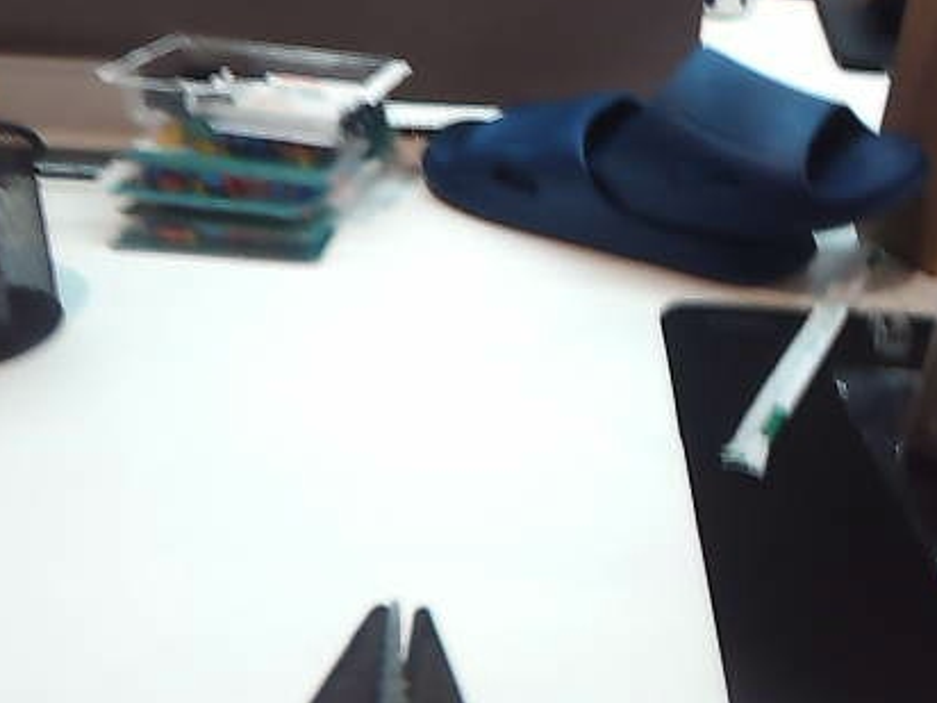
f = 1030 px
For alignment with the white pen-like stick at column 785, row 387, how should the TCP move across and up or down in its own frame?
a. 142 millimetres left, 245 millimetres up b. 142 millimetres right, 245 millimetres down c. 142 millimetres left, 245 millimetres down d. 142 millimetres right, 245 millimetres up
b
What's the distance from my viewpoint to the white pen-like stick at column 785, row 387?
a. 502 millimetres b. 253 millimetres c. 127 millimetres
a
